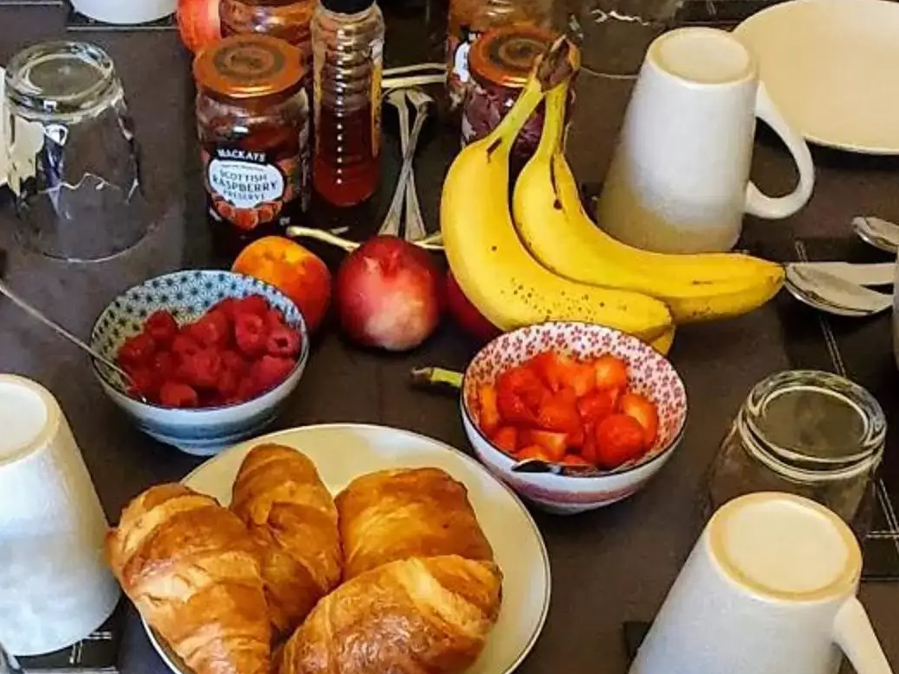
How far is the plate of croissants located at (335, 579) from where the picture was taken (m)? 0.835 meters.
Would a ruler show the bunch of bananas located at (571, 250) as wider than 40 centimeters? No.
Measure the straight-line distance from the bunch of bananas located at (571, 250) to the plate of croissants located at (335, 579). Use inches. 9.4 inches.
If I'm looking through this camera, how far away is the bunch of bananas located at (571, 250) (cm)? 98.7 centimeters.
